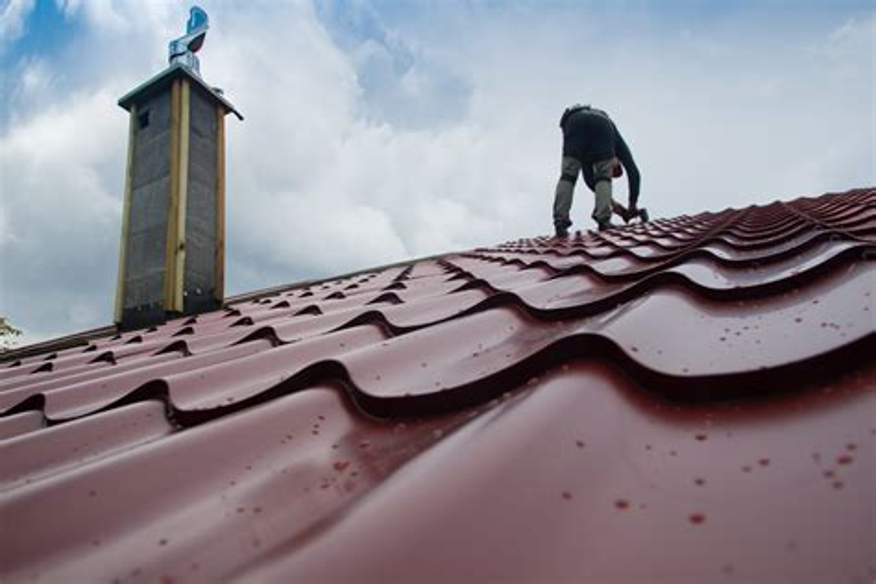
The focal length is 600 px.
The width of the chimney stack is 0.63 meters.
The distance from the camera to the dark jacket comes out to 4.89 meters.
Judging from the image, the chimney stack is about 2.06 meters long.
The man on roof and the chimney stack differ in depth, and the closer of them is the chimney stack.
